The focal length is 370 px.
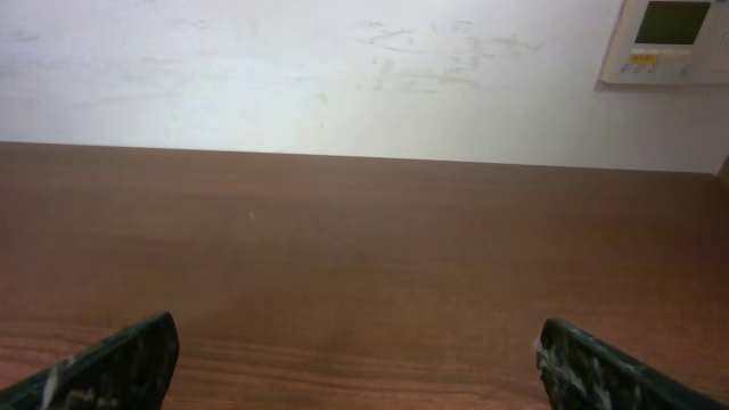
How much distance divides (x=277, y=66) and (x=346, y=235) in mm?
297

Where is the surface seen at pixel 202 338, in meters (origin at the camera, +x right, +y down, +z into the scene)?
(-0.129, 0.110, 0.298)

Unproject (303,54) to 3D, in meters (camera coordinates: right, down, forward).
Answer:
(-0.086, -0.222, 0.548)

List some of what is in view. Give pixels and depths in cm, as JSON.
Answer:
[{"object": "scuffed white wall", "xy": [343, 68], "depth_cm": 55.5}, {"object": "small display panel", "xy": [671, 40], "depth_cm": 50.2}]

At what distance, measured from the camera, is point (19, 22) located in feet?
1.794

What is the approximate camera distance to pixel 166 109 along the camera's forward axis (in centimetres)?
60.0

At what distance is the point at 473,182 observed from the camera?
55.5 centimetres

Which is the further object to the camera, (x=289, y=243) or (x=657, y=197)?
(x=657, y=197)

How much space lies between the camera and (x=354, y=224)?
17.63 inches

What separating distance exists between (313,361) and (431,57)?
1.460ft

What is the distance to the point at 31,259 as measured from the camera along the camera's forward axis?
1.238ft

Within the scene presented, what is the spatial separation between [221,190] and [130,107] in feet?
0.810

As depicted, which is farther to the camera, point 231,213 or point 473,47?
point 473,47

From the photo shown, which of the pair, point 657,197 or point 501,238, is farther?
point 657,197

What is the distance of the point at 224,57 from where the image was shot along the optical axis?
0.556 meters

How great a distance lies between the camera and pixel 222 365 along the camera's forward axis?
0.913 ft

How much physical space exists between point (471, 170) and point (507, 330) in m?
0.329

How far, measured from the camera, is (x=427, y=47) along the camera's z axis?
53.4 centimetres
